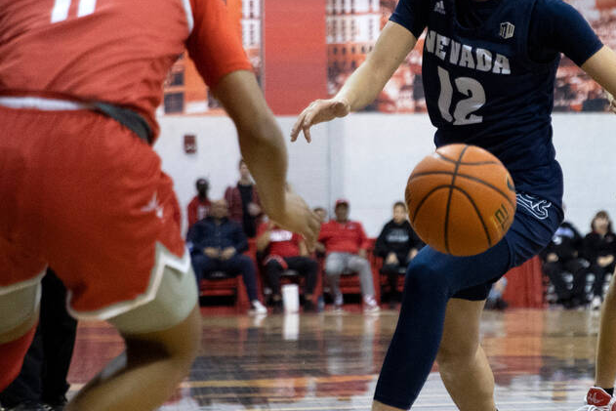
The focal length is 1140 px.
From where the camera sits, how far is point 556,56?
11.7ft

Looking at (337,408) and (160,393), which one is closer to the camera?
(160,393)

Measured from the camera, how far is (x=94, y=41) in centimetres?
238

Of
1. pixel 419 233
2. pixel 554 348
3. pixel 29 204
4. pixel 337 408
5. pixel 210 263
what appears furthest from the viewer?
pixel 210 263

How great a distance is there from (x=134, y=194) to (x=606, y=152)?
16.4 meters

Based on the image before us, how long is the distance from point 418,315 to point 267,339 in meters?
6.73

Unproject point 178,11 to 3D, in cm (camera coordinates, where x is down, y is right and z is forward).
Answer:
(-42, -28, 250)

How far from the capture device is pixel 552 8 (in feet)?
11.3

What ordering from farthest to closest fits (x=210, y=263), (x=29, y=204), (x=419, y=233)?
(x=210, y=263) > (x=419, y=233) > (x=29, y=204)

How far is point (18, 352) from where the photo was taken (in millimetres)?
2586

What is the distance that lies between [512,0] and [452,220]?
77 centimetres

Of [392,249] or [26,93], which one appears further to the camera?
[392,249]

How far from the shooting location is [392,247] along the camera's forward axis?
15.5 meters

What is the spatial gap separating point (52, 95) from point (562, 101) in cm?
1630

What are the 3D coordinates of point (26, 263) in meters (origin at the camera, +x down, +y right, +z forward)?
(0.12, -0.59, 2.40)

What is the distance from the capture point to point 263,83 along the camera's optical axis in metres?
17.6

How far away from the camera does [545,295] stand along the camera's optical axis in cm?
1612

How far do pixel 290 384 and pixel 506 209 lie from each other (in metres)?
3.49

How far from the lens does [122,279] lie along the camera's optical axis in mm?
2294

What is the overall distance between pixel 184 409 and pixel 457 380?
2173 mm

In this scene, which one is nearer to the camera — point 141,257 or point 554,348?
point 141,257

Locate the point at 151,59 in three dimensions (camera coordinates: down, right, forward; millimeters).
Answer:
(-311, -332, 2438)

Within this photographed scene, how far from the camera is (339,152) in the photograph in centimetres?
1772
